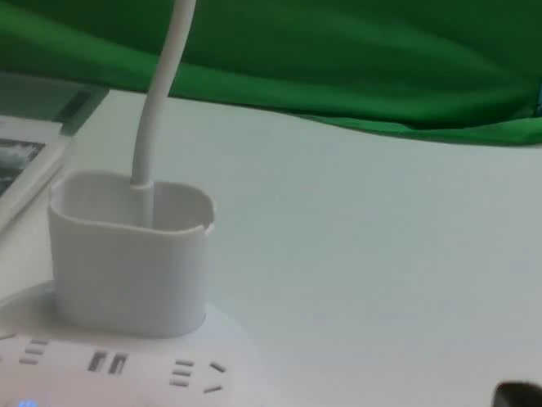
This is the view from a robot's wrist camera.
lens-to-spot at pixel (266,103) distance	58 centimeters.
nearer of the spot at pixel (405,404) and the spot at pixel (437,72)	The spot at pixel (405,404).
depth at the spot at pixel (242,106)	57 centimeters.
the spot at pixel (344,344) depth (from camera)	35 centimeters.
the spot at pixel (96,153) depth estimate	49 centimeters.
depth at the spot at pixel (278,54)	56 centimeters.
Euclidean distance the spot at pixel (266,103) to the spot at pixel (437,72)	13 centimeters.
